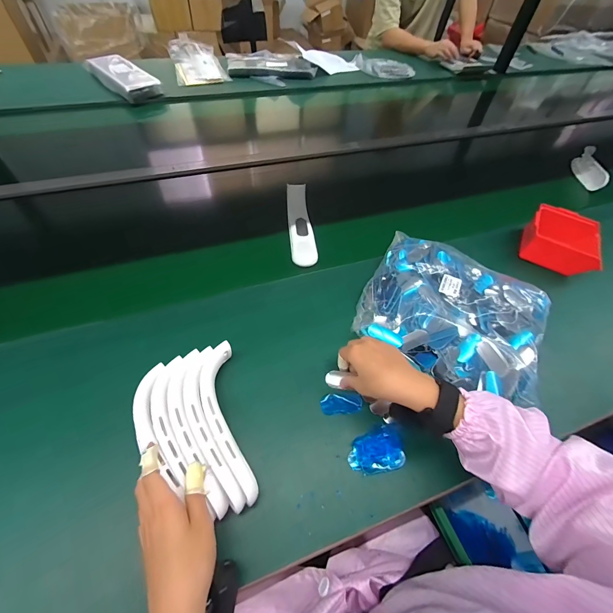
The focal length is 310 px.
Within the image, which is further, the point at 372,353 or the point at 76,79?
the point at 76,79

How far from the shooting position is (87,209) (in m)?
1.473

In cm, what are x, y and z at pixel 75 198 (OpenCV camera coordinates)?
(-105.9, -49.8, 139.0)

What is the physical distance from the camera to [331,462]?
0.404 metres

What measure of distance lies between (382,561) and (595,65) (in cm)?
210.3

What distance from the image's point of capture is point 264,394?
17.70 inches

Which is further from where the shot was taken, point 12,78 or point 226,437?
point 12,78

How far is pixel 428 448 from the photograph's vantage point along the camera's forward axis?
0.409 metres

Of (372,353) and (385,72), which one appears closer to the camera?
(372,353)

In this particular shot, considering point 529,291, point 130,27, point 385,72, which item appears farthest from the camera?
point 130,27

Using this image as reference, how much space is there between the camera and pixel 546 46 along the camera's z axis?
4.932ft

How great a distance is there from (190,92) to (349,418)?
3.662ft

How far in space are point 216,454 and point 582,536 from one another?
35.5cm

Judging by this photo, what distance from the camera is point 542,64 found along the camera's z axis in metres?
1.297

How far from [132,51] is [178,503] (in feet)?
9.295

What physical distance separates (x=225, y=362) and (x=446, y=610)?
0.346 metres

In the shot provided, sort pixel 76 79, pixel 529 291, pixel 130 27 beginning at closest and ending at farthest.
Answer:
pixel 529 291 → pixel 76 79 → pixel 130 27

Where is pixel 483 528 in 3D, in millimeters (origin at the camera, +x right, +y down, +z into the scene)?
(359, 450, 644)

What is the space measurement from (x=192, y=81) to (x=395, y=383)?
1.186m

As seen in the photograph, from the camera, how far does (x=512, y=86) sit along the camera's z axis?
6.065ft

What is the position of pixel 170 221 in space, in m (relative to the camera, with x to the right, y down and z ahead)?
(-0.953, -0.601, 2.136)

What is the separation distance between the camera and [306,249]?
2.006 feet

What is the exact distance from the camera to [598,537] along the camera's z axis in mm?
268
